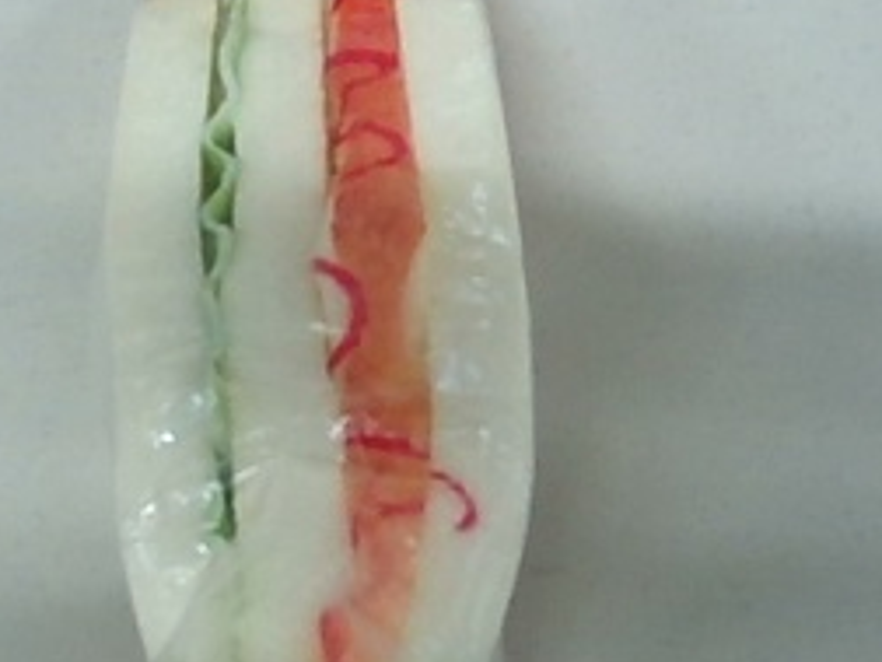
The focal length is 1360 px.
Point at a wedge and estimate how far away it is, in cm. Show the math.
Pixel: (327, 467)
Edges: (121, 537), (530, 517)
Apparent size = √((530 - 121)² + (537 - 517)²) = 409 px
Physical size ≈ 4.1 cm
Depth = focal length × physical size / apparent size = 1360 × 4.1 / 409 = 13.6 cm
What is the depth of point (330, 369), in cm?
13.6
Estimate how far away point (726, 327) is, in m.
0.225
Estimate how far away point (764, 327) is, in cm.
22.5
